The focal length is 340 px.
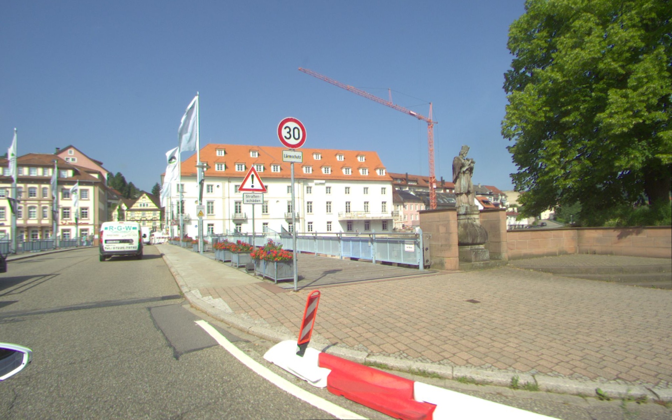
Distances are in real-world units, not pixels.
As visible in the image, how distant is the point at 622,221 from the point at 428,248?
7.85 m

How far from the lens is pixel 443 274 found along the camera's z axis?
8.68 metres

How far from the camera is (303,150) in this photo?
708 centimetres

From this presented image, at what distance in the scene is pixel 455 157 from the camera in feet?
33.2

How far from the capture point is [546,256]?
39.7ft

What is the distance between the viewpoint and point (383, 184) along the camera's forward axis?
2667 inches

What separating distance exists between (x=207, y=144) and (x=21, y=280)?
58.4 meters

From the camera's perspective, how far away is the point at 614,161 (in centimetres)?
1142

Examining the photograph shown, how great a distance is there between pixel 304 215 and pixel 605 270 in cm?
5518

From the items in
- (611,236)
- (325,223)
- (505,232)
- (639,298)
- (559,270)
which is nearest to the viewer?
(639,298)

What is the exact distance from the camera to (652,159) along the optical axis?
1132 centimetres

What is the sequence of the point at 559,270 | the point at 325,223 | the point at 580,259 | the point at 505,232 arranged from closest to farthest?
the point at 559,270, the point at 505,232, the point at 580,259, the point at 325,223

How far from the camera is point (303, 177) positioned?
62.2 metres

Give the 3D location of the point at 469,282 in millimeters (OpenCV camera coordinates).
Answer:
(2999, 1426, 7733)

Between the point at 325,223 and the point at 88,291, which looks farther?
the point at 325,223

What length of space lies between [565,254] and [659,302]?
6.54m

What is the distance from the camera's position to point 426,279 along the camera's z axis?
7.96 meters

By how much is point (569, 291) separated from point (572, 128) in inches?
409

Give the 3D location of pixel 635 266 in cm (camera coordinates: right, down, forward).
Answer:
(810, 130, 930)

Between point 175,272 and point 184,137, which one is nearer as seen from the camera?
point 175,272

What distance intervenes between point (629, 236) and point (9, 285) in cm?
1849

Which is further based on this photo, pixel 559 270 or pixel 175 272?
pixel 175 272

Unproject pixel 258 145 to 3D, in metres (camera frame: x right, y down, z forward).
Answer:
(-15.27, -13.41, 67.49)
